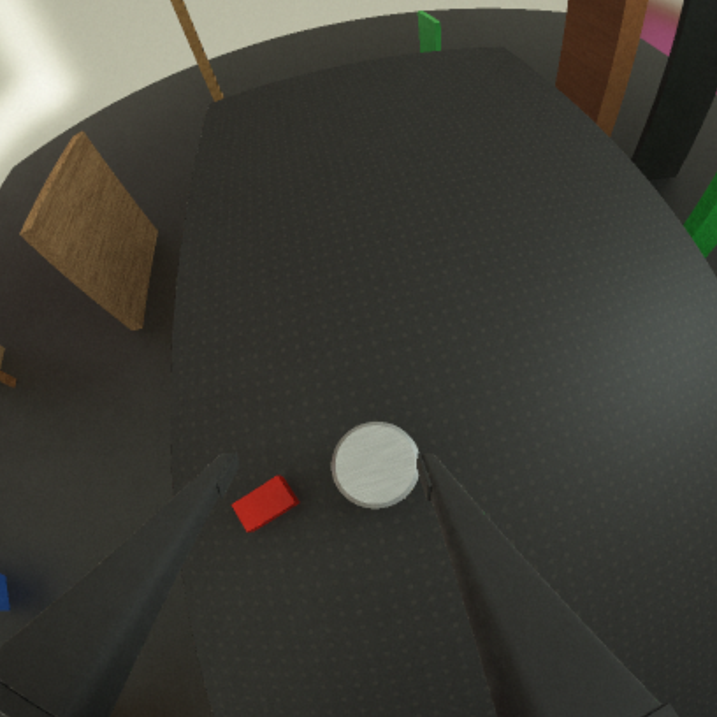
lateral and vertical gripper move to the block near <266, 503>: left by 82 millimeters, down by 182 millimeters
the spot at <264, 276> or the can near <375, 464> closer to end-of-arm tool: the can near <375, 464>
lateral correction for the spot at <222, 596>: left
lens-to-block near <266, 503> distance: 360 millimeters
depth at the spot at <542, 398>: 384 millimeters
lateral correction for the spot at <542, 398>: right
